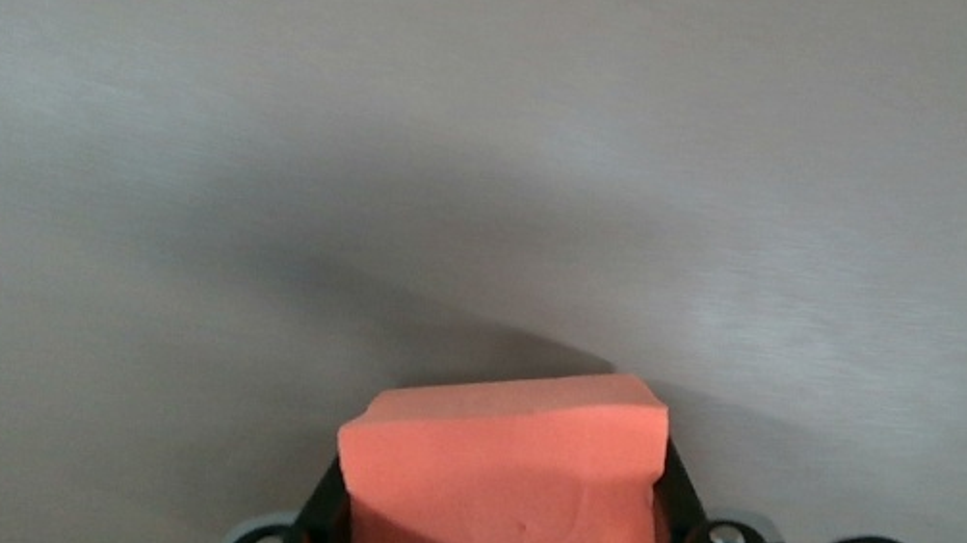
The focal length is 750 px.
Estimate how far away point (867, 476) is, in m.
0.193
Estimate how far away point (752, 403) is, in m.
0.197
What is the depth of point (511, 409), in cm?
13.7
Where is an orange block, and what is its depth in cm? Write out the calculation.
Pixel: (503, 520)
Opposite edges: (353, 513), (652, 513)
Apparent size = 652 - 353 = 299 px
Real size ~ 5.3 cm
Depth = focal length * real size / apparent size = 750 * 5.3 / 299 = 13.3 cm
